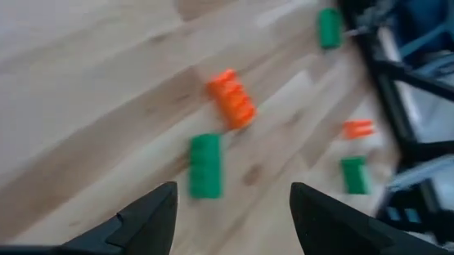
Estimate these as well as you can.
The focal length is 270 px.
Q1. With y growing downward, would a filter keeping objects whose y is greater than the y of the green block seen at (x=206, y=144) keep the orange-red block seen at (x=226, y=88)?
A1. no

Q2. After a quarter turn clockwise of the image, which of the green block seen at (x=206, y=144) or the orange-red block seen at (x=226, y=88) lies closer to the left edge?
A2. the green block

